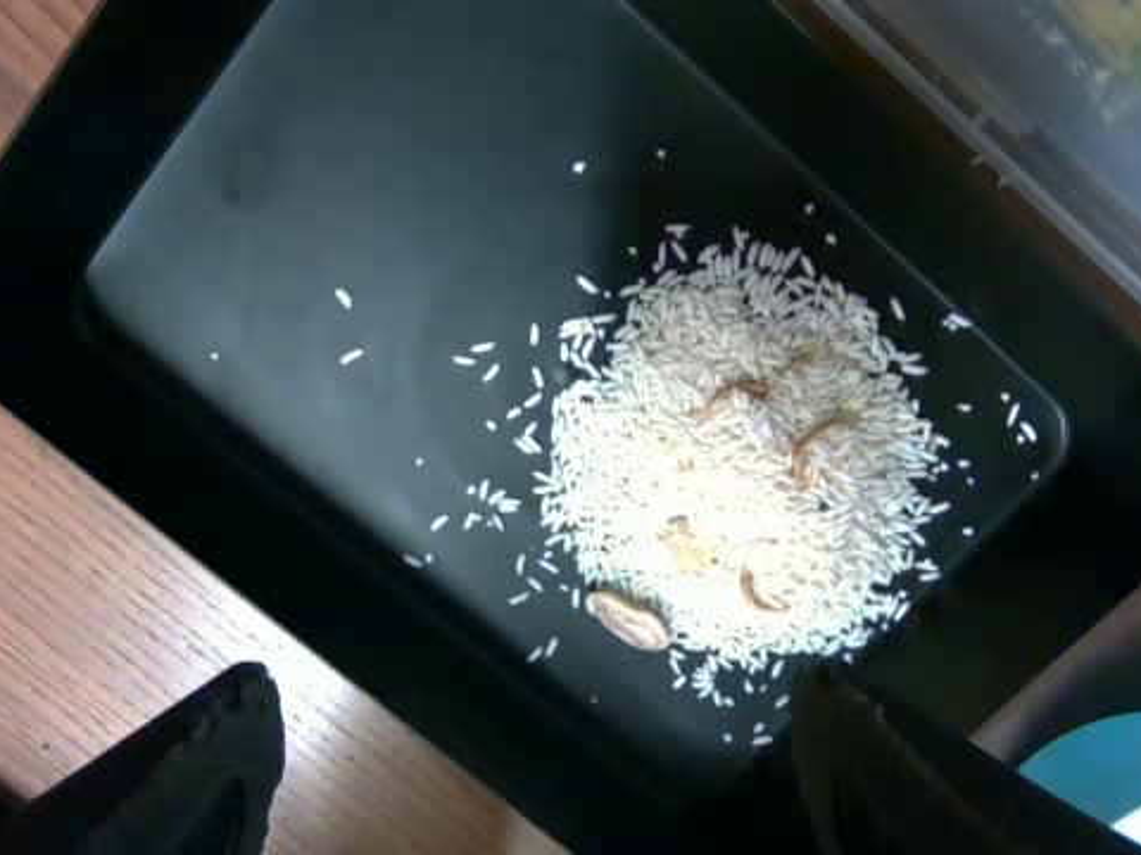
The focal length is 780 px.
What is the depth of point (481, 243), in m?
0.213
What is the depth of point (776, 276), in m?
0.211
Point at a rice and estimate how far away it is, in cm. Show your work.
Location: (745, 442)
Edge pixels: (644, 606), (870, 309)
Span in the image = sqrt((870 - 644)^2 + (606 - 309)^2) = 373 px
Actual span: about 10.6 cm
Depth = focal length * actual span / span in the image = 780 * 10.6 / 373 = 22.2 cm
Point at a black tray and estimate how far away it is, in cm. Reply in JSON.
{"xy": [364, 174], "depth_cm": 21.1}
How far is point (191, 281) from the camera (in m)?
0.219
